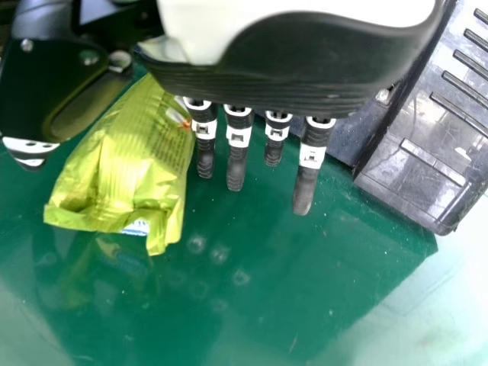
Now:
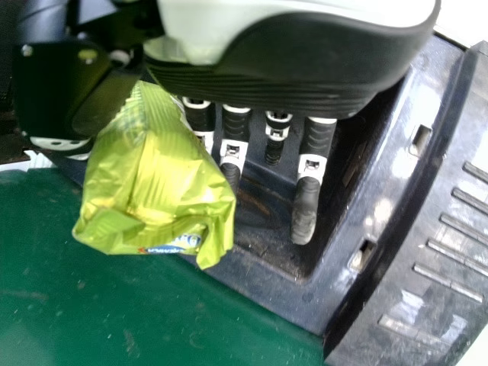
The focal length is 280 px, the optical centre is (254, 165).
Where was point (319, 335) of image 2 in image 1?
[349, 164]
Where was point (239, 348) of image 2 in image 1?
[280, 166]
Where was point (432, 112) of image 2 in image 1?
out of view
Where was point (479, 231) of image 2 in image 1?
out of view
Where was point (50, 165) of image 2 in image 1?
hidden
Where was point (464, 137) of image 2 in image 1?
out of view
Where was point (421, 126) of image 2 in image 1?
out of view
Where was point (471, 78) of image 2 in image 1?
out of view
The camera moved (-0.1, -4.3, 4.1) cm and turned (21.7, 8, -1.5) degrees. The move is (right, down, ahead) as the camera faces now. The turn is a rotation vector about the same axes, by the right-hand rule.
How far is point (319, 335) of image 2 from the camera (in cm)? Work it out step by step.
Same point in image 1: (349, 164)
Lens distortion: too large to triangulate
Depth: about 20.0 cm
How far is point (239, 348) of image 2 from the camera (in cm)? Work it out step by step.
Same point in image 1: (280, 166)
Lens distortion: too large to triangulate
Depth: about 16.9 cm
